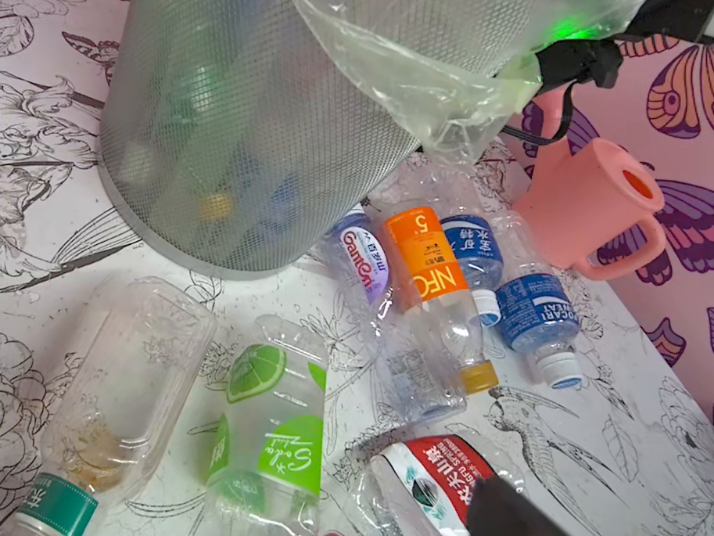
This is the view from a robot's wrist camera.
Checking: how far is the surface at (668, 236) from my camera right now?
77.3 cm
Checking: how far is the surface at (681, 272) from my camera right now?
76.8 cm
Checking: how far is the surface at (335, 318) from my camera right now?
46.4 cm
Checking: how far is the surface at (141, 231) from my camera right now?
37.5 cm
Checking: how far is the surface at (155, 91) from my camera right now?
30.3 cm
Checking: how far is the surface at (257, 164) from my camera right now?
31.4 cm
